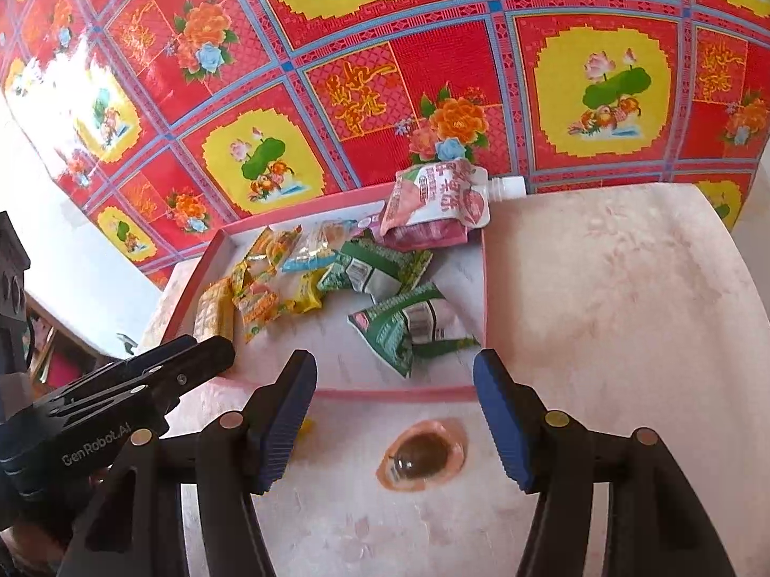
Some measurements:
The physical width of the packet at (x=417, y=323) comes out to 0.052 metres.
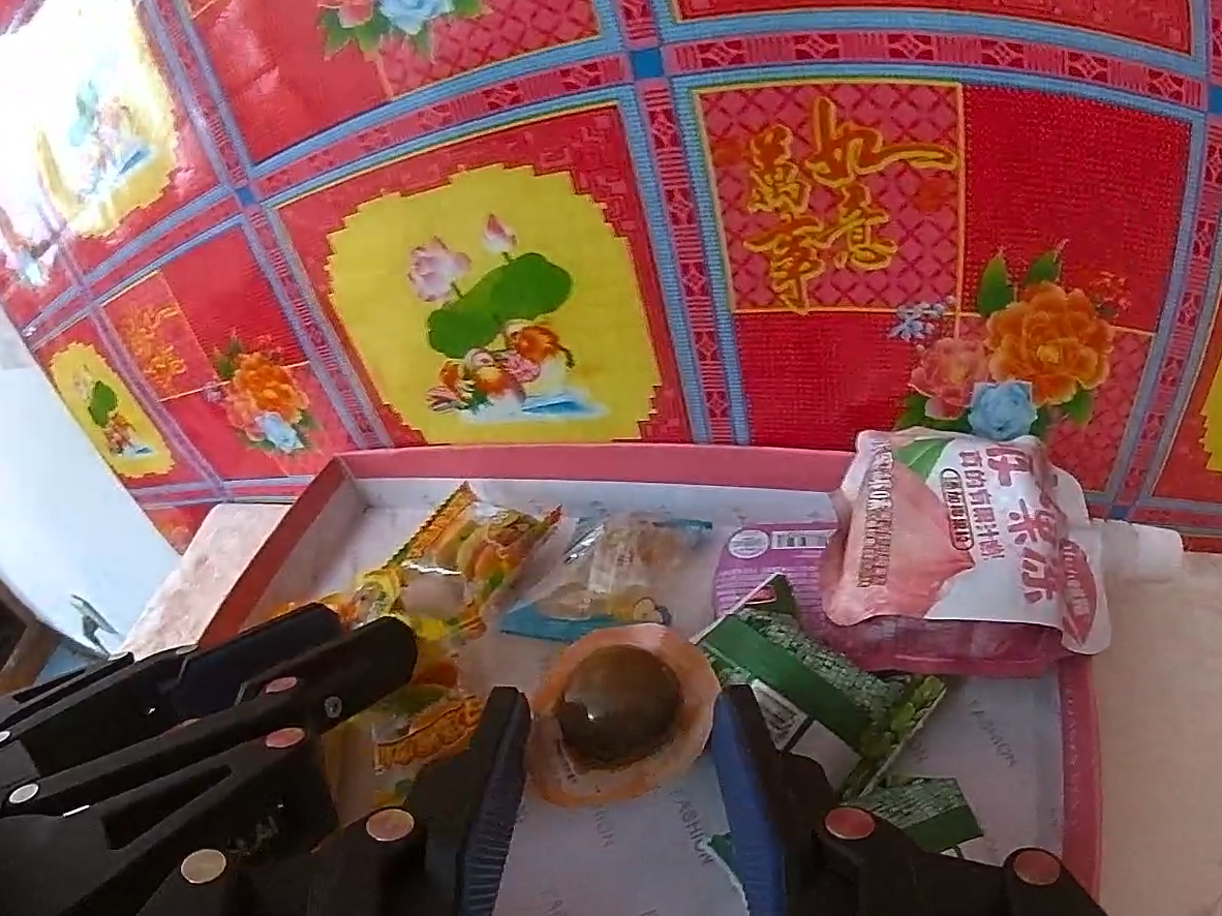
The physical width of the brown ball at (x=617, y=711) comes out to 0.025 metres.
